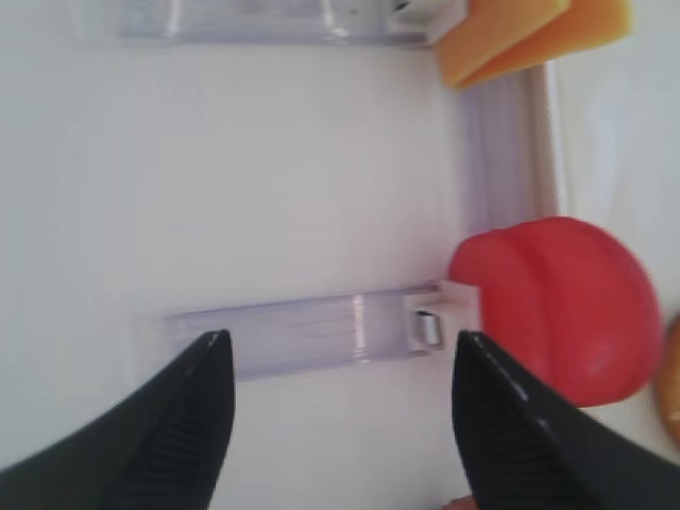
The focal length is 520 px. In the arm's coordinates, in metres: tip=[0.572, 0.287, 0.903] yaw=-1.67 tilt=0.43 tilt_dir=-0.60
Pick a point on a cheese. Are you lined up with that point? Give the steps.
Cheese: pixel (532, 27)
Where the gripper would land: (285, 292)
Offset right in the image ≈ 0.076 m
Offset up in the image ≈ 0.097 m
Image right, in the arm's axes = (cos(yaw), sin(yaw)) = (cos(-1.67), sin(-1.67)) = (-0.099, -0.995)
Image up, in the arm's axes = (-sin(yaw), cos(yaw)) = (0.995, -0.099)
Move = offset right * image right + offset up * image up = 0.076 * (-0.099, -0.995) + 0.097 * (0.995, -0.099) = (0.089, -0.085) m
New position = tip + move = (0.572, 0.287) + (0.089, -0.085) = (0.661, 0.202) m
Distance to move = sqrt(0.089^2 + (-0.085)^2) = 0.123 m
Lined up (within 0.02 m)? 0.123 >= 0.02, so no
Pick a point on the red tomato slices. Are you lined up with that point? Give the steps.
Red tomato slices: pixel (562, 308)
Where the gripper would land: (285, 292)
Offset right in the image ≈ 0.100 m
Offset up in the image ≈ -0.002 m
Image right, in the arm's axes = (cos(yaw), sin(yaw)) = (cos(-1.67), sin(-1.67)) = (-0.099, -0.995)
Image up, in the arm's axes = (-sin(yaw), cos(yaw)) = (0.995, -0.099)
Move = offset right * image right + offset up * image up = 0.100 * (-0.099, -0.995) + (-0.002) * (0.995, -0.099) = (-0.012, -0.099) m
New position = tip + move = (0.572, 0.287) + (-0.012, -0.099) = (0.560, 0.188) m
Distance to move = sqrt((-0.012)^2 + (-0.099)^2) = 0.100 m
Lined up (within 0.02 m)? 0.100 >= 0.02, so no
